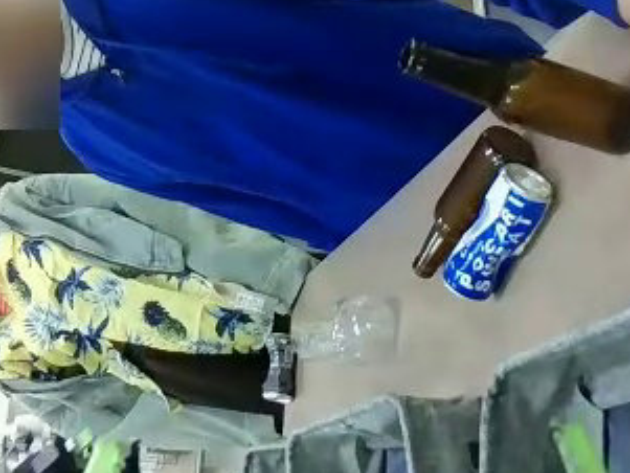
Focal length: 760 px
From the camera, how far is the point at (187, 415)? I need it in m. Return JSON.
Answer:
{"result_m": 1.51}
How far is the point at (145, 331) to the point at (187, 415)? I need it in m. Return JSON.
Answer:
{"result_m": 0.23}
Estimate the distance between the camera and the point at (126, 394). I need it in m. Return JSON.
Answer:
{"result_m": 1.53}
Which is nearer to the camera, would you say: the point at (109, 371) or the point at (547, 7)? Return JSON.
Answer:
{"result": "point at (547, 7)"}
